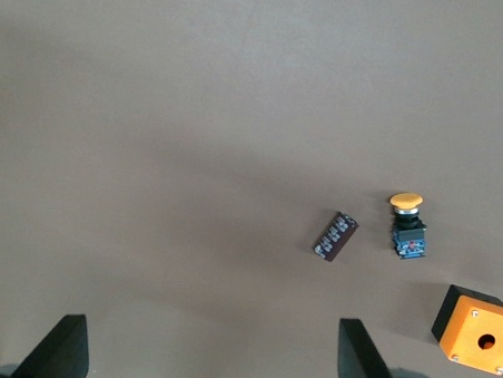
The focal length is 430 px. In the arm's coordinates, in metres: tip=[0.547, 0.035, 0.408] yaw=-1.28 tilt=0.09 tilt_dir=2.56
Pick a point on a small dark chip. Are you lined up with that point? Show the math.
Small dark chip: at (343, 225)
Going straight down, the gripper lands at: (254, 164)
Error right in the image ≈ 0.114 m
Error up in the image ≈ -0.077 m
Image right, in the arm's axes = (cos(yaw), sin(yaw)) = (cos(-1.28), sin(-1.28)) = (0.287, -0.958)
Image up, in the arm's axes = (-sin(yaw), cos(yaw)) = (0.958, 0.287)
Move = error right × image right + error up × image up = 0.114 × (0.287, -0.958) + (-0.077) × (0.958, 0.287) = (-0.041, -0.131) m
New position = tip + move = (0.547, 0.035) + (-0.041, -0.131) = (0.506, -0.096) m
Length of the move = √((-0.041)² + (-0.131)²) = 0.137 m
Lined up (within 0.02 m)? 0.137 ≥ 0.02, so no
